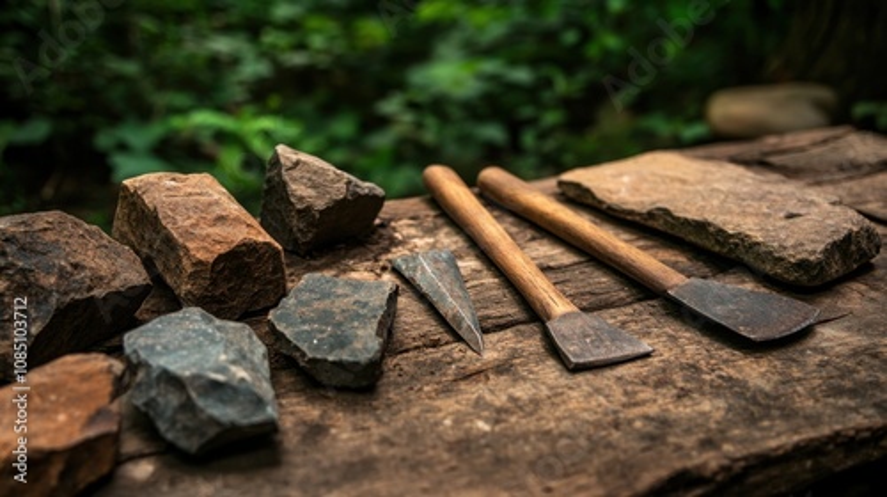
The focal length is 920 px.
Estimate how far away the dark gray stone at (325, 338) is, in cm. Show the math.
Opposite edges: (268, 319), (394, 319)
True size across the view: about 9.2 cm
Apparent size = 394 - 268 = 126 px
Depth = focal length * true size / apparent size = 920 * 9.2 / 126 = 67.2 cm
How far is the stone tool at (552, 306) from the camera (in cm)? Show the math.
Opposite edges: (423, 170), (633, 359)
True size across the view: about 22.9 cm
Apparent size = sqrt((633 - 423)^2 + (359 - 170)^2) = 283 px
Depth = focal length * true size / apparent size = 920 * 22.9 / 283 = 74.4 cm
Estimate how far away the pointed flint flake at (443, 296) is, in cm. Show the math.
Opposite edges: (392, 258), (483, 350)
True size across the view: about 10.8 cm
Apparent size = sqrt((483 - 392)^2 + (350 - 258)^2) = 129 px
Depth = focal length * true size / apparent size = 920 * 10.8 / 129 = 77.0 cm
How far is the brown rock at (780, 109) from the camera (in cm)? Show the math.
Opposite edges: (705, 114), (837, 104)
True size across the view: about 21.2 cm
Apparent size = sqrt((837 - 705)^2 + (114 - 104)^2) = 132 px
Depth = focal length * true size / apparent size = 920 * 21.2 / 132 = 147.8 cm
